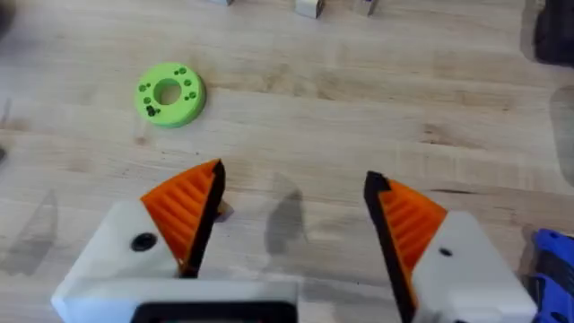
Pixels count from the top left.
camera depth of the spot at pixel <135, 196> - 421 mm.
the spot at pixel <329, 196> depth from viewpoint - 409 mm.
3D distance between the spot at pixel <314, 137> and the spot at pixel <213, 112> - 140 mm.
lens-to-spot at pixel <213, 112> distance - 441 mm.
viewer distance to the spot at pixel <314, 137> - 426 mm.
